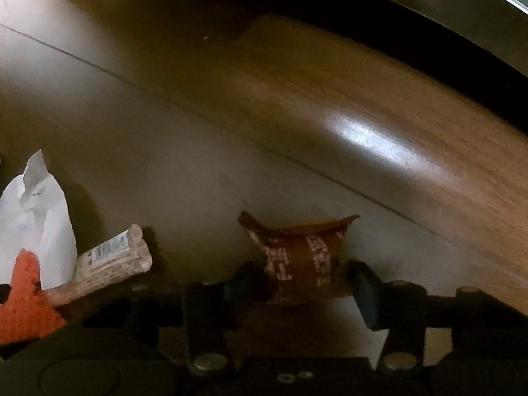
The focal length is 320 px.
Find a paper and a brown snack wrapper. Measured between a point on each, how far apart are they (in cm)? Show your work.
Paper: at (44, 232), depth ≈ 15.7 cm
Brown snack wrapper: at (302, 261), depth ≈ 12.0 cm
Difference in the image plane ≈ 17.1 cm
Depth difference = 15.7 - 12.0 = 3.7 cm
Straight-line distance = sqrt(difference in the image plane^2 + depth difference^2) = sqrt(17.1^2 + 3.7^2) = 17.5 cm
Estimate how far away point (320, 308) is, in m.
0.165
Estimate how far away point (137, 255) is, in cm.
16.2
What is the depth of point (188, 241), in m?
0.171
